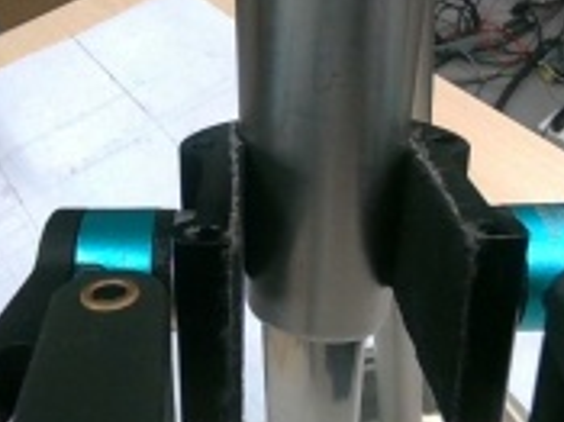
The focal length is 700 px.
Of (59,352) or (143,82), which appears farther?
(143,82)

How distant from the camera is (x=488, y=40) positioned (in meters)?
1.67

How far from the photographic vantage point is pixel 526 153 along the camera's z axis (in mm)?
509

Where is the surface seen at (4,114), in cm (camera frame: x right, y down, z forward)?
(-25.2, -8.8, 61.7)

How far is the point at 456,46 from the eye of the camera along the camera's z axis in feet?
5.51

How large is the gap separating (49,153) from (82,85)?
0.09m

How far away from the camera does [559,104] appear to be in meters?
1.52

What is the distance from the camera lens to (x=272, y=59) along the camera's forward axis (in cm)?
8.8

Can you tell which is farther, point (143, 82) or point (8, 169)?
point (143, 82)

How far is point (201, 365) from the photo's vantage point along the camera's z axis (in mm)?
84

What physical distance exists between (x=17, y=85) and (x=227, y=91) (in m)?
0.21

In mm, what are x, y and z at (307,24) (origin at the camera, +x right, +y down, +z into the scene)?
(3, -23, 84)

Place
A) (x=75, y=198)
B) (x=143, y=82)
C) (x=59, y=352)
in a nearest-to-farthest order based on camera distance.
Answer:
(x=59, y=352) → (x=75, y=198) → (x=143, y=82)

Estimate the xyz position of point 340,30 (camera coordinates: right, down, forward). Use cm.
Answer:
(0.7, -2.2, 8.4)

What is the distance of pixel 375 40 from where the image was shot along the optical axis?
0.279 ft

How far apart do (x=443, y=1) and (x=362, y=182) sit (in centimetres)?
183.8

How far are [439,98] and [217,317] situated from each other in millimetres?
514

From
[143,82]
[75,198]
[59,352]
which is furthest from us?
[143,82]

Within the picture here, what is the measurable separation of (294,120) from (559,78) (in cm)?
161.0

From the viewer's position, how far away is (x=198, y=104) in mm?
590

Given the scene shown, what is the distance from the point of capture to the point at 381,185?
98 mm
